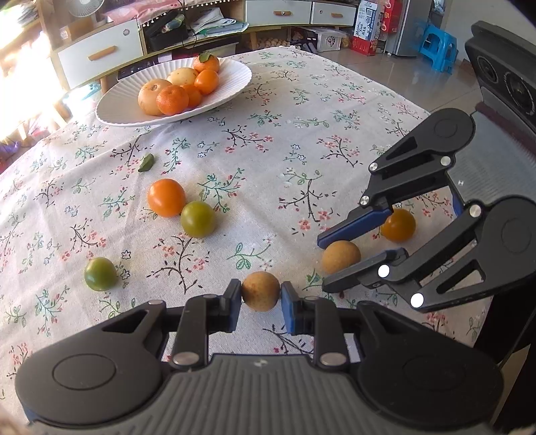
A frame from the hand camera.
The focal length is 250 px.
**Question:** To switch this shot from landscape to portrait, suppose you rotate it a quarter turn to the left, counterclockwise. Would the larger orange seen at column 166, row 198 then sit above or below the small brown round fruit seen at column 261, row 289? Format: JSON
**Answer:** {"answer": "below"}

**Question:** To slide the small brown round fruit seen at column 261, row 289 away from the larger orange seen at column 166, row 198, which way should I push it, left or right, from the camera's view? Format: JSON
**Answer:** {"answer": "right"}

